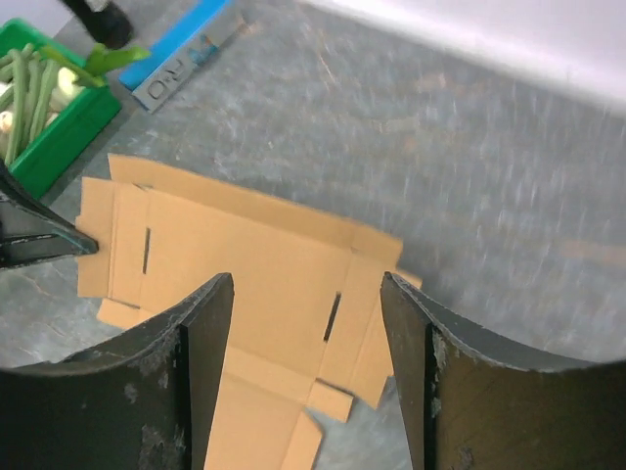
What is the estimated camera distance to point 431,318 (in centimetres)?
9.7

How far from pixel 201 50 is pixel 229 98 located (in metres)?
0.080

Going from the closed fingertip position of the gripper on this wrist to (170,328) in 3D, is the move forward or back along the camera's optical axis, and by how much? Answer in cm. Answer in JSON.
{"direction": "back", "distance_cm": 5.7}

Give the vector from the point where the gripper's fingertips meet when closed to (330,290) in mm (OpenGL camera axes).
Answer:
(19, -31, -195)

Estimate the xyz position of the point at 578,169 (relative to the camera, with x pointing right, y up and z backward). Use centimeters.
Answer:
(27.4, 6.7, -38.7)

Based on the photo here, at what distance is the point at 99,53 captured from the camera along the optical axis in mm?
450

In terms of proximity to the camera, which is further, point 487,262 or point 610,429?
point 487,262

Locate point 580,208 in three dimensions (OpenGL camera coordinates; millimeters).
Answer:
(266, 27, -374)

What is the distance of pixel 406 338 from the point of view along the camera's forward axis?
0.113 meters

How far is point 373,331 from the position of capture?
0.347 metres

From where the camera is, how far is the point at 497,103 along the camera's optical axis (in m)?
0.431

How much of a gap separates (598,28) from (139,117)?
55.0 cm

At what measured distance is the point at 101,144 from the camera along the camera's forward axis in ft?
1.745

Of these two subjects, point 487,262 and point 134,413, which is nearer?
point 134,413

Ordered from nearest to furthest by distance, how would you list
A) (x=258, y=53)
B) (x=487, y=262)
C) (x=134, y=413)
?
(x=134, y=413), (x=487, y=262), (x=258, y=53)

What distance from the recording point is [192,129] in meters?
0.508

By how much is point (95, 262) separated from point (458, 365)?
0.392 meters

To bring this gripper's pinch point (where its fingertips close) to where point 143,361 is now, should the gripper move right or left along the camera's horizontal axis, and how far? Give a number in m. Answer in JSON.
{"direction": "left", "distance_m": 0.030}

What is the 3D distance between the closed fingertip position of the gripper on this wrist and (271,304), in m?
0.222

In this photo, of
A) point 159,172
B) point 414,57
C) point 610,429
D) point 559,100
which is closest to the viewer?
point 610,429

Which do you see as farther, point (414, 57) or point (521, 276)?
point (414, 57)

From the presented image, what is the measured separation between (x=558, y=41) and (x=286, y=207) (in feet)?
1.139

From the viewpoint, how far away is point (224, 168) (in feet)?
1.558

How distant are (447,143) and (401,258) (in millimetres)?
144

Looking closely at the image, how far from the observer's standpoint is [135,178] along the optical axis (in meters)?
0.355

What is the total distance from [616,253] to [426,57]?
0.987 feet

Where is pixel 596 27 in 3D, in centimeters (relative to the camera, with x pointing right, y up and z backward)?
(28.0, 20.4, -37.3)
